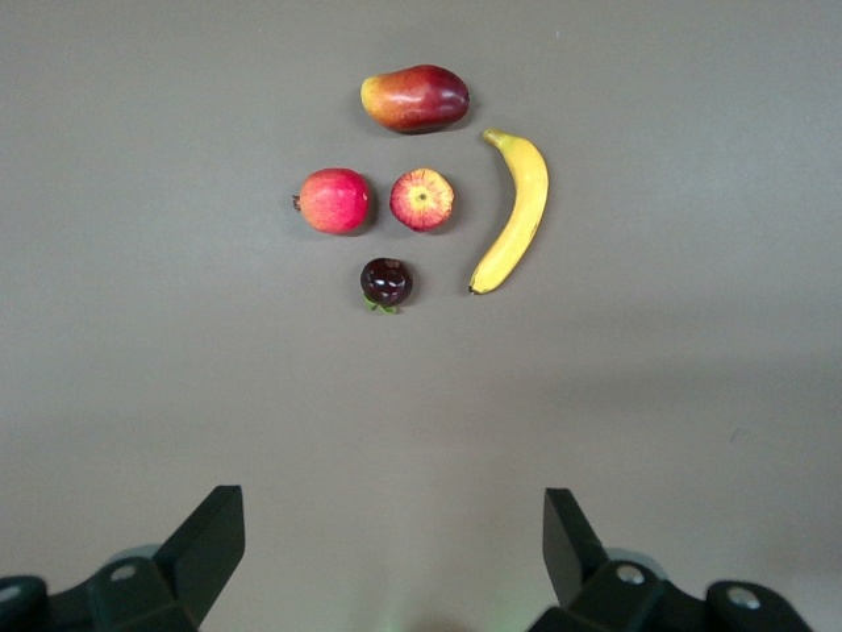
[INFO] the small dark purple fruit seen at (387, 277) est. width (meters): 0.06
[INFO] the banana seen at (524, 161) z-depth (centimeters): 57
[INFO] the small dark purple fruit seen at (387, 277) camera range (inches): 23
